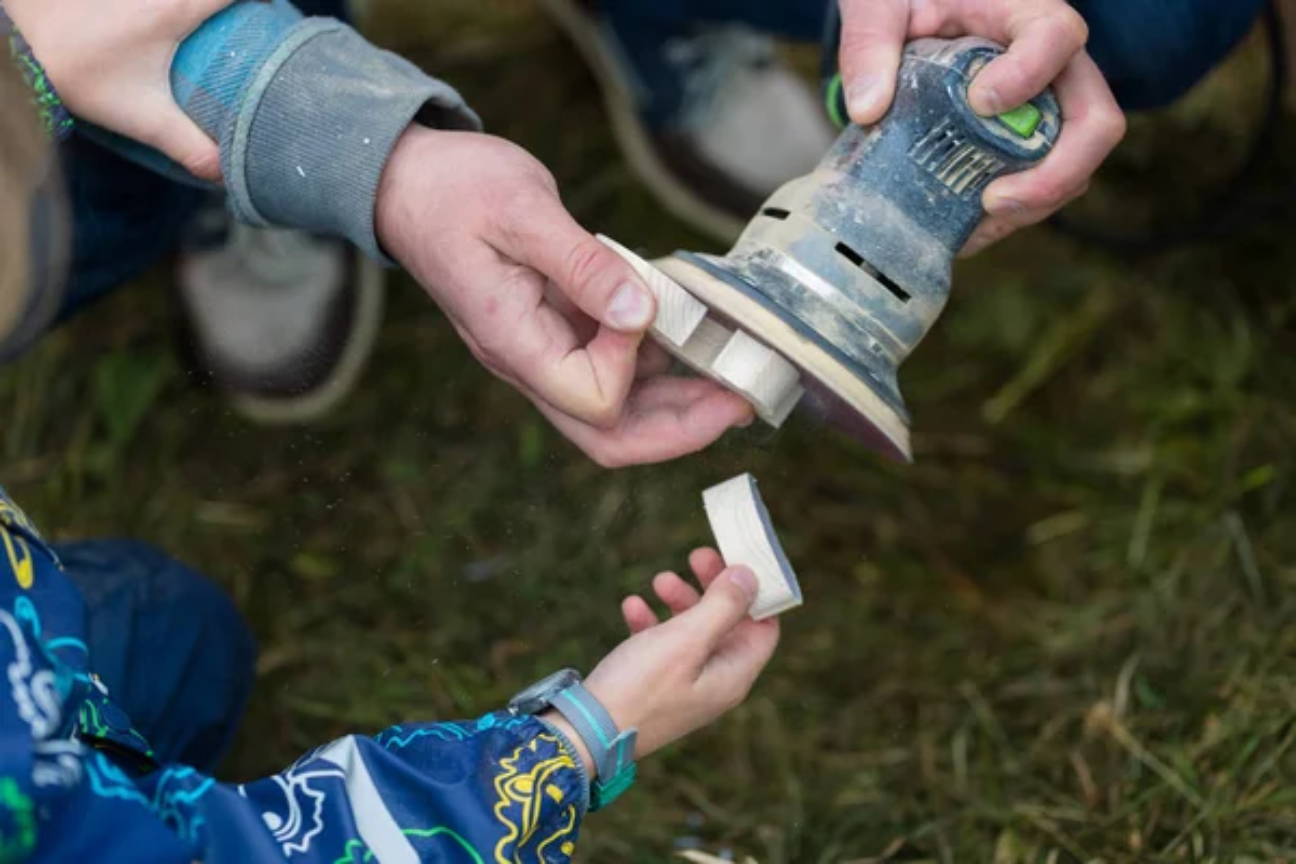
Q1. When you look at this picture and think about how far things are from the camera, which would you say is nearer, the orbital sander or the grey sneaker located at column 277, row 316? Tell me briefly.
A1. Looks like the orbital sander.

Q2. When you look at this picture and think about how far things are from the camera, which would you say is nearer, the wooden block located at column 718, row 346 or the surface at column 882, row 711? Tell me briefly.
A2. Looks like the wooden block located at column 718, row 346.

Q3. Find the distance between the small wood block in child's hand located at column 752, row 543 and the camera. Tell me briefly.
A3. Around 92.7 cm.

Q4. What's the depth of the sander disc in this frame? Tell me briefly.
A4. The depth is 83.2 cm.

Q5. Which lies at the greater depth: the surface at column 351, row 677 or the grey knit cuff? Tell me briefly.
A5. The surface at column 351, row 677 is farther.

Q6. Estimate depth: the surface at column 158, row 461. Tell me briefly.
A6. About 123.5 cm.

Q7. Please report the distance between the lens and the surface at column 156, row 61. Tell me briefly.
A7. Depth: 92.0 cm.

